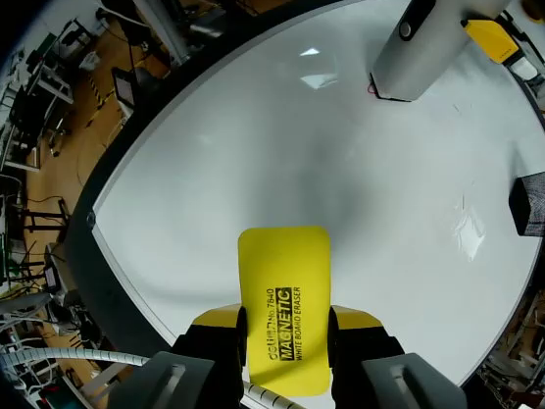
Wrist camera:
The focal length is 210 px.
The camera depth at point (376, 251) is 16.4 centimetres.
Between point (366, 76) and point (250, 157), the distance is 15.9 centimetres.
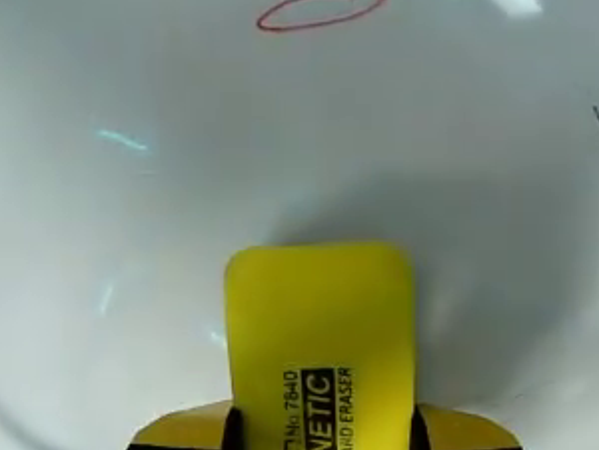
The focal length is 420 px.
The camera depth at point (40, 187) is 15.3 centimetres.
Between point (230, 91) and point (198, 231), the distance is 5.1 centimetres.
